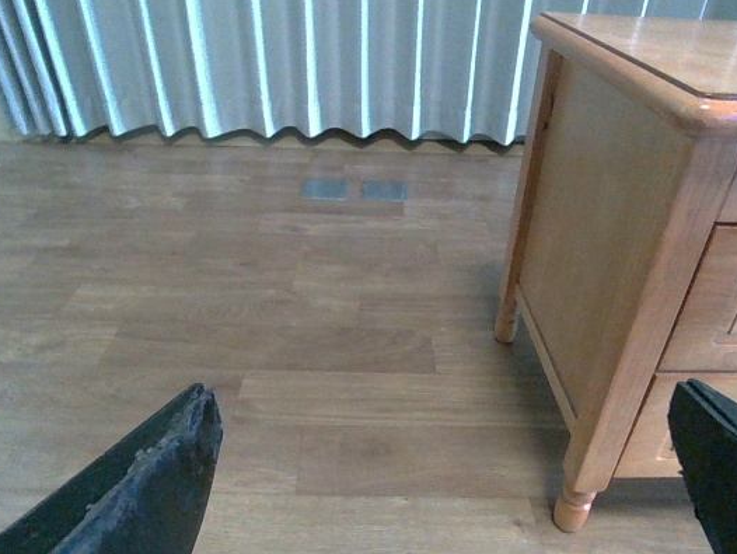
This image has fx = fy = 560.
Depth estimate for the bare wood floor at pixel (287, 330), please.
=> 103.0 centimeters or so.
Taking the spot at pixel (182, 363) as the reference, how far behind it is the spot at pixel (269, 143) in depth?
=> 102.2 centimeters farther.
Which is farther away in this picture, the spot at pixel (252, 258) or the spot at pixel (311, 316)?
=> Looks like the spot at pixel (252, 258).
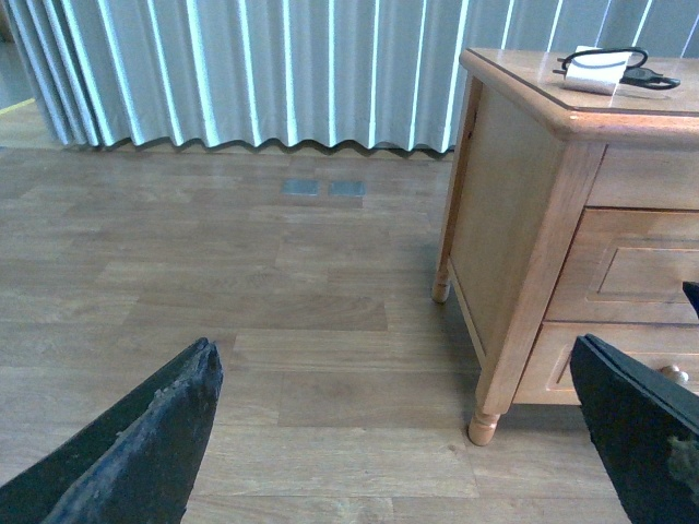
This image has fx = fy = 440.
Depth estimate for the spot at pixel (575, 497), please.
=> 62.7 centimeters or so.
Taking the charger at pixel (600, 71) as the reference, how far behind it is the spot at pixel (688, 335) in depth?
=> 11.6 centimeters farther.
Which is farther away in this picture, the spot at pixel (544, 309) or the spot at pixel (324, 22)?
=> Looks like the spot at pixel (324, 22).
